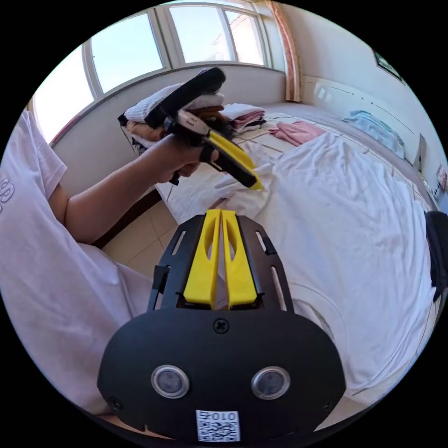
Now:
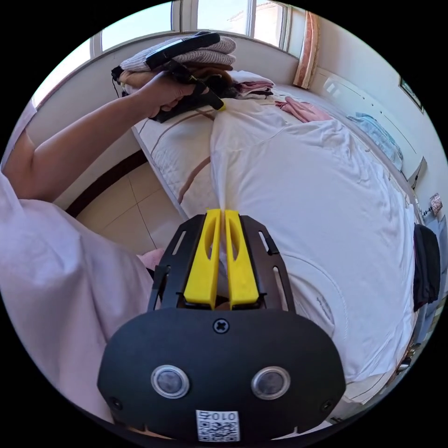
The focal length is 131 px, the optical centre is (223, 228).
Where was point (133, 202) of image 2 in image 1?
[155, 237]
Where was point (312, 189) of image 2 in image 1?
[305, 221]
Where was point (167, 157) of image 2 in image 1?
[180, 205]
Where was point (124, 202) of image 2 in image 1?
[146, 237]
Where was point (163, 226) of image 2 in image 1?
hidden
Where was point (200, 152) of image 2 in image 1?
[208, 199]
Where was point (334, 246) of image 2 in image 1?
[328, 270]
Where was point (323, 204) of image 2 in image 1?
[316, 232]
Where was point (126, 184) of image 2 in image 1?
[146, 220]
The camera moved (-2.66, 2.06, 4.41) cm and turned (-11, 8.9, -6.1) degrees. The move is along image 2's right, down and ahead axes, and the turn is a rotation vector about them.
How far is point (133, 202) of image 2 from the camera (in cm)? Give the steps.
In image 1: (155, 237)
Lens distortion: too large to triangulate
Estimated depth ≈ 89.1 cm
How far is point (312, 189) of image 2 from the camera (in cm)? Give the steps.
In image 1: (305, 221)
Lens distortion: too large to triangulate
Estimated depth ≈ 17.1 cm
